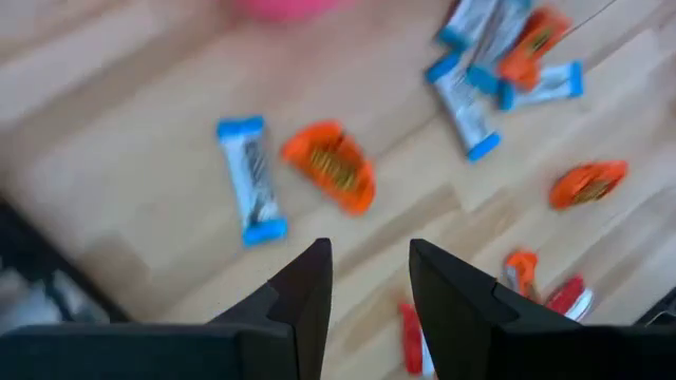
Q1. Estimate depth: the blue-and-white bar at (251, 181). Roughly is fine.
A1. Estimated at 26 centimeters.

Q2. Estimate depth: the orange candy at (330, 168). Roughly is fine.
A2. Estimated at 27 centimeters.

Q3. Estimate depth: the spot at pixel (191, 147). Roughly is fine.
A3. Estimated at 25 centimeters.

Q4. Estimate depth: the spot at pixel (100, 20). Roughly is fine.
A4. Estimated at 22 centimeters.

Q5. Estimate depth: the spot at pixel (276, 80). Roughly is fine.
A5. Estimated at 26 centimeters.

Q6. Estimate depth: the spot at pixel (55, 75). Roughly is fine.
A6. Estimated at 22 centimeters.

